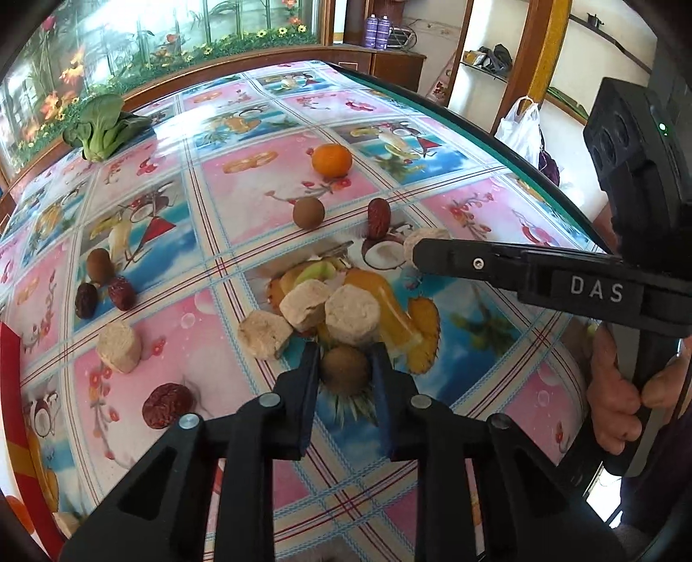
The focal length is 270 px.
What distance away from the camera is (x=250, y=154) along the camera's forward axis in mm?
226

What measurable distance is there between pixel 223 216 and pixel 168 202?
6.6cm

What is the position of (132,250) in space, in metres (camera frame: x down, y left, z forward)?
(-0.026, 0.161, 0.155)

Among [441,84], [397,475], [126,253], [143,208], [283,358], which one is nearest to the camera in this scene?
[397,475]

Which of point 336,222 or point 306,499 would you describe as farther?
point 336,222

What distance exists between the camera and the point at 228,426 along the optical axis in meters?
0.068

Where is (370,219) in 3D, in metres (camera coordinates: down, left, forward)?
(-0.043, -0.018, 0.171)

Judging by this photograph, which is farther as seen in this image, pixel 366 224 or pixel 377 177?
pixel 377 177

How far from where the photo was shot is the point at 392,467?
9.7cm

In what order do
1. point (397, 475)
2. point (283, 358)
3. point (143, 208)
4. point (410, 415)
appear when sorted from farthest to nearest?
point (143, 208)
point (283, 358)
point (397, 475)
point (410, 415)

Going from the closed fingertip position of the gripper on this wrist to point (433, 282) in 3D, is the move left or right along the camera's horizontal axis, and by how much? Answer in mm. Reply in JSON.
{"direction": "right", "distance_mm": 55}

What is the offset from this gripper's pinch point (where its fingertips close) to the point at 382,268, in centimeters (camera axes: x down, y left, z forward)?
(-4.5, -2.4, 3.0)

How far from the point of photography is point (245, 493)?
0.135 feet

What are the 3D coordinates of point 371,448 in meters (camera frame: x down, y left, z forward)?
(0.073, -0.013, 0.103)

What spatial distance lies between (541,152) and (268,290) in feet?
3.766

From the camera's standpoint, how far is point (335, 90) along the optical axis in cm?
36.5

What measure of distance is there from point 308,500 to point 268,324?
0.085m

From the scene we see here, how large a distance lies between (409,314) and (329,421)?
7.1 cm

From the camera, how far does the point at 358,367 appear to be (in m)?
0.108

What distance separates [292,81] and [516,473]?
56.4 centimetres

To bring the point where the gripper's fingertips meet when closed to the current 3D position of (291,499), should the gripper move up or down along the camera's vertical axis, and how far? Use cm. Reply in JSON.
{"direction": "down", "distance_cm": 5.9}

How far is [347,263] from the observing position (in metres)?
0.161

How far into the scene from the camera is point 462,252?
0.113m

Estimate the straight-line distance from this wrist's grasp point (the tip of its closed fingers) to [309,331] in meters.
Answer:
0.020

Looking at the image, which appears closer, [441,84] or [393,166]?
[393,166]

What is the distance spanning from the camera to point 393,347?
132mm

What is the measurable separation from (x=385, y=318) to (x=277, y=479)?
99 millimetres
